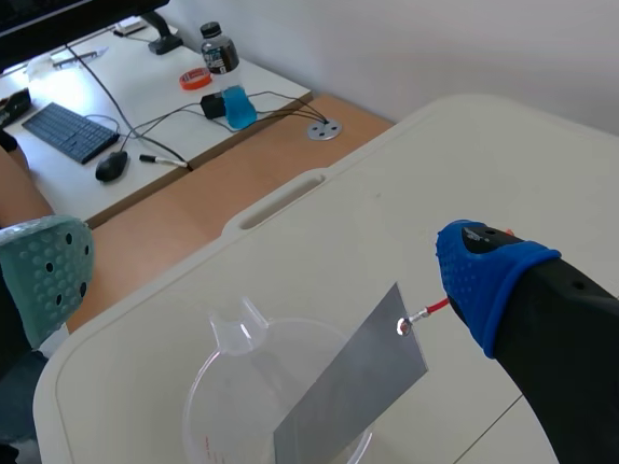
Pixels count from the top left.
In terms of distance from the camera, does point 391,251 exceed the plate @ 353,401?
yep

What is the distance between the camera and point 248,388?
30.0 cm

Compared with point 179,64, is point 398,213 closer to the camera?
yep

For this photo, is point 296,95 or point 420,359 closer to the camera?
point 420,359

